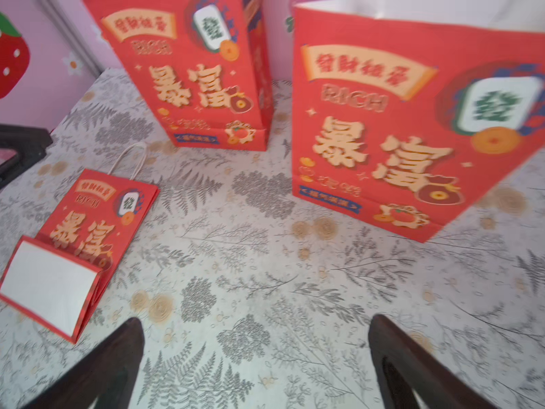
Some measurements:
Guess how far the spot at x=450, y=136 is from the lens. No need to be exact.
around 0.22 m

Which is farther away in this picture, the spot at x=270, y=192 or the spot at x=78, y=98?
the spot at x=78, y=98

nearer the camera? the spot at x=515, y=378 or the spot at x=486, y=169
the spot at x=486, y=169

